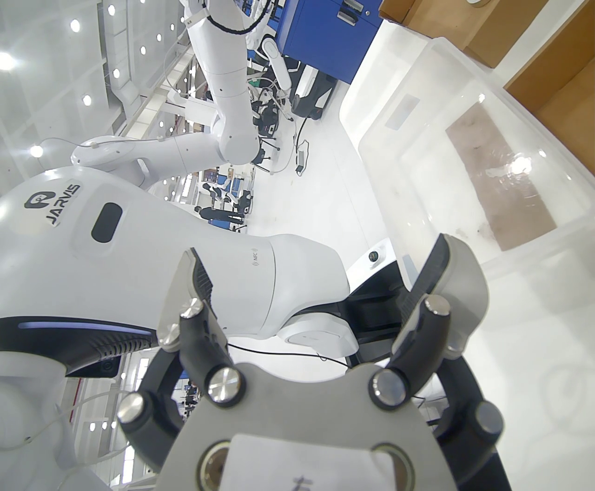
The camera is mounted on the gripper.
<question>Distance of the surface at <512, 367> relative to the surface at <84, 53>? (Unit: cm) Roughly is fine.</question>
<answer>about 544 cm</answer>
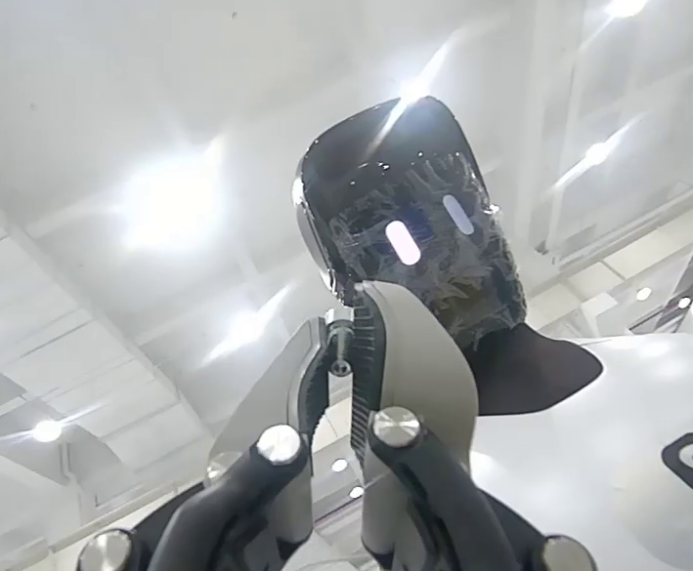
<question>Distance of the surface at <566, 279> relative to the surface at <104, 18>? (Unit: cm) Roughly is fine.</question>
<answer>about 511 cm</answer>
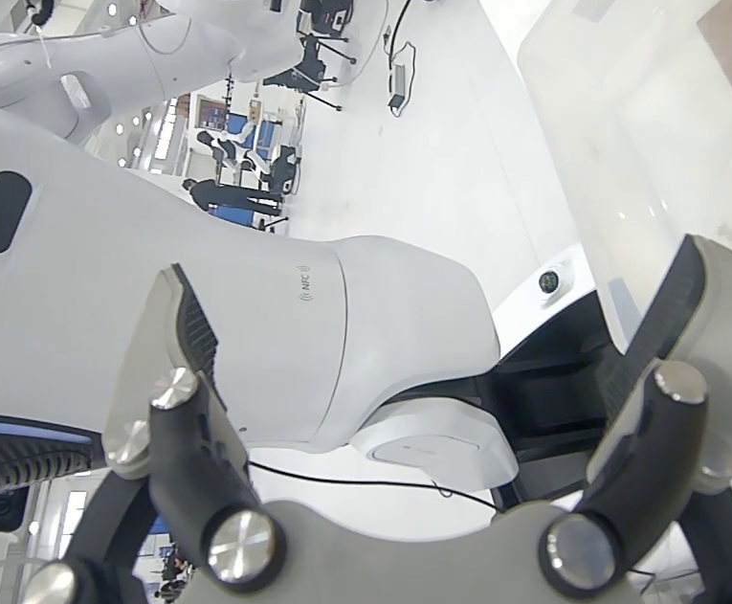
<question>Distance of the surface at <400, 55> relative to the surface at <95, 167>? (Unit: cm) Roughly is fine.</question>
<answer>about 261 cm</answer>
